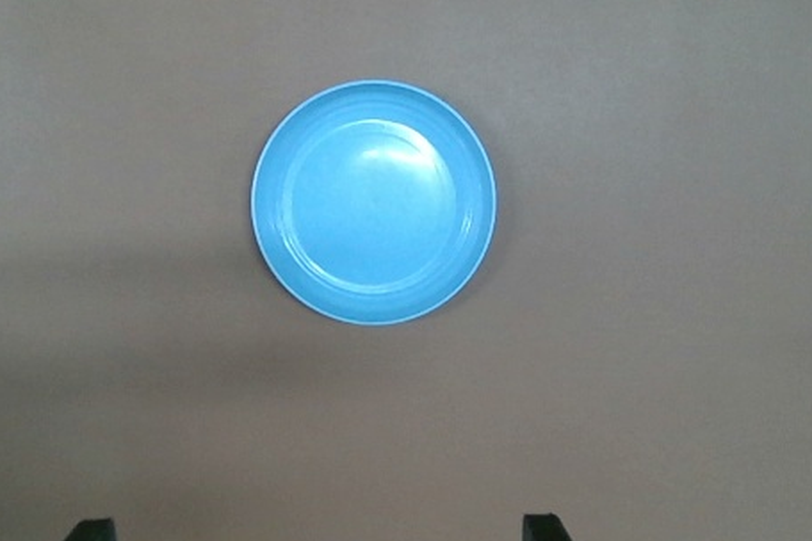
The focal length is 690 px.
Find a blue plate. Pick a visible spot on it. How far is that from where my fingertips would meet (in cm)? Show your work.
Where the fingertips would meet: pixel (321, 525), depth ≈ 16.4 cm
Blue plate: pixel (373, 184), depth ≈ 57.0 cm
Ahead = object depth − fingertip depth = 57.0 − 16.4 = 40.6 cm
Right of the fingertips ≈ 1.6 cm
Down from the fingertips ≈ -13.5 cm
Distance = √(ahead² + right² + down²) = √(40.6² + 1.6² + (-13.5)²) = 42.8 cm
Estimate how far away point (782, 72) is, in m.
0.553
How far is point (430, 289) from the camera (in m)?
0.573
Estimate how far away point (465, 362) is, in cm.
59.8
